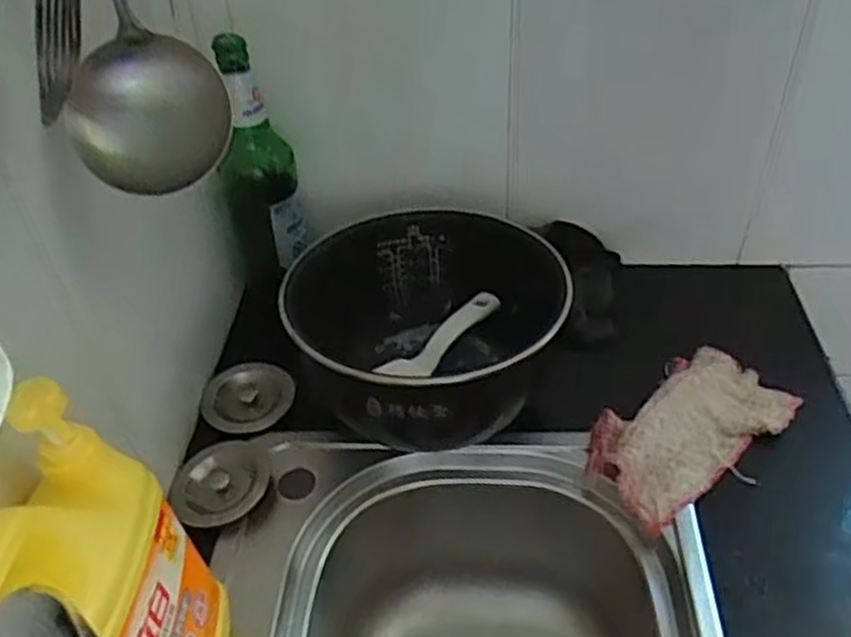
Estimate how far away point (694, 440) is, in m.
0.637
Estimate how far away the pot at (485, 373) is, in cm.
67.4
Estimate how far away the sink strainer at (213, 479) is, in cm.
63.4
